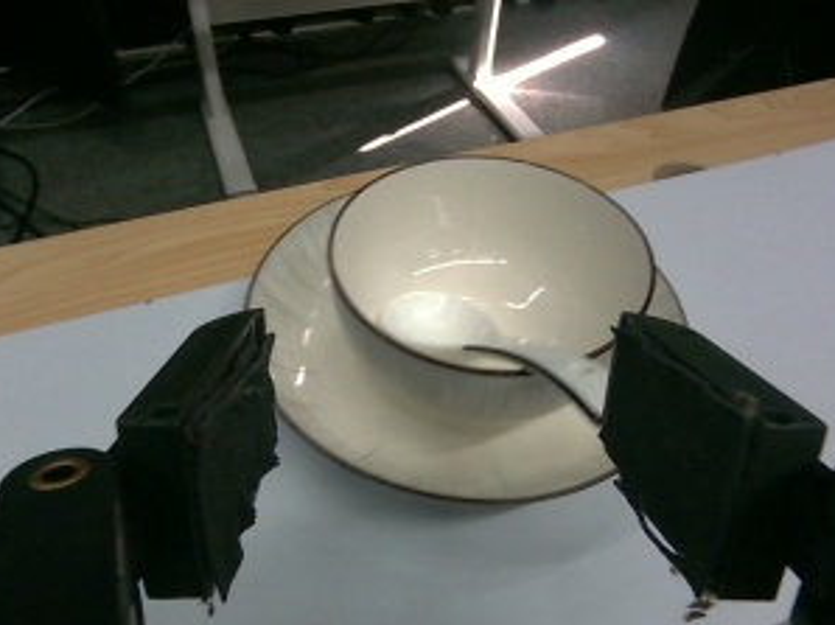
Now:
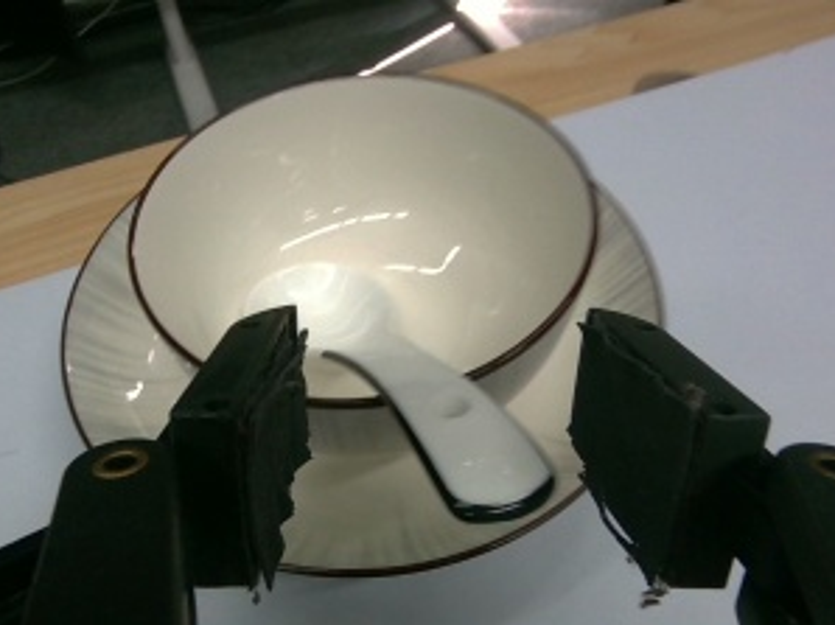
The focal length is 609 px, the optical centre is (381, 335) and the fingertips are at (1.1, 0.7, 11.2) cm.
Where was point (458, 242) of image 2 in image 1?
[541, 284]
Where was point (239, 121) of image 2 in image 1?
[394, 183]
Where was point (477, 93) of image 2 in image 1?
[560, 175]
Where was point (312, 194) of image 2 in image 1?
[438, 239]
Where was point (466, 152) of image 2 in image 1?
[552, 215]
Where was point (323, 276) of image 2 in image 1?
[437, 301]
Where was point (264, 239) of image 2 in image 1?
[399, 268]
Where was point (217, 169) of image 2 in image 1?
[374, 213]
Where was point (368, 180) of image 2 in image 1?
[480, 233]
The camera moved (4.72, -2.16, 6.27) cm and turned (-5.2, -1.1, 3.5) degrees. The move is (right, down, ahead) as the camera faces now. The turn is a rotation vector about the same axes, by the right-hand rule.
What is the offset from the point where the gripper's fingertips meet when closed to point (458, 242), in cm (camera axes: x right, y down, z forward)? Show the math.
Same point in image 1: (541, 284)
Lens distortion: small
Corrected for the turn = (541, 284) rotated by (5.2, 1.1, -3.5) degrees = (550, 217)
Parallax in x = 550 - 458 = 92 px
Pixels from centre = 550 - 381 = 169 px
Depth = (focal length * move right - pixels from centre * move ahead) / parallax = (609 * 4.72 - 169 * 6.27) / 92 = (2874.48 - 1059.63) / 92 = 1814.85 / 92 = 19.7 cm
Right of the camera = (x - centre x) * depth / focal length = (458 - 381) * 19.7 / 609 = 2.5 cm
Down from the camera = (y - centre y) * depth / focal length = (242 - 335) * 19.7 / 609 = -3.0 cm
Offset = (right, down, depth) - fingertips = (2.5, -3.0, 19.7) - (1.1, 0.7, 11.2) = (1.4, -3.7, 8.5) cm
Would the fingertips close on that exact spot? no
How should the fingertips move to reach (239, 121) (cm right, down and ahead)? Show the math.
Same point in image 1: (394, 183)
Lens distortion: small
Corrected for the turn = (394, 183) rotated by (5.2, 1.1, -3.5) degrees = (395, 122)
Parallax in x = 395 - 239 = 156 px
Pixels from centre = 395 - 381 = 14 px
Depth = (focal length * move right - pixels from centre * move ahead) / parallax = (609 * 4.72 - 14 * 6.27) / 156 = (2874.48 - 87.78) / 156 = 2786.7 / 156 = 17.9 cm
Right of the camera = (x - centre x) * depth / focal length = (239 - 381) * 17.9 / 609 = -4.2 cm
Down from the camera = (y - centre y) * depth / focal length = (121 - 335) * 17.9 / 609 = -6.3 cm
Offset = (right, down, depth) - fingertips = (-4.2, -6.3, 17.9) - (1.1, 0.7, 11.2) = (-5.3, -7.0, 6.7) cm
Would the fingertips close on that exact spot? no
